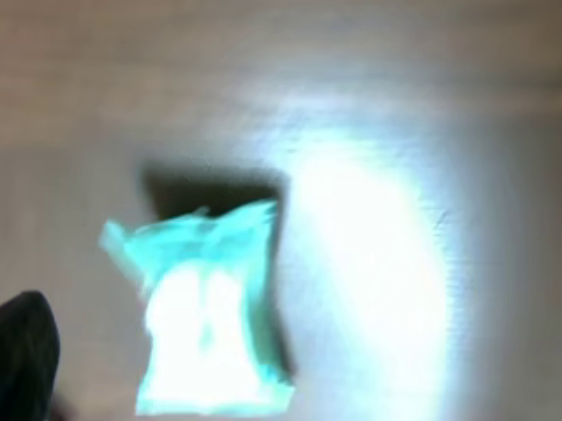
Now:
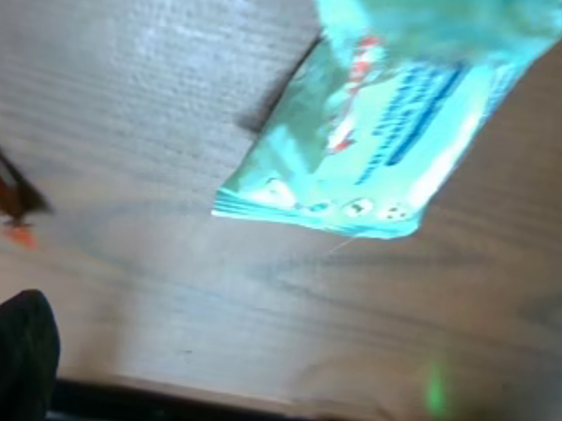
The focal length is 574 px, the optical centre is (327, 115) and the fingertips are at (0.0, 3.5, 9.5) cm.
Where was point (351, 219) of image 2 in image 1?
[221, 401]
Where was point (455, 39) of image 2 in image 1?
[196, 257]
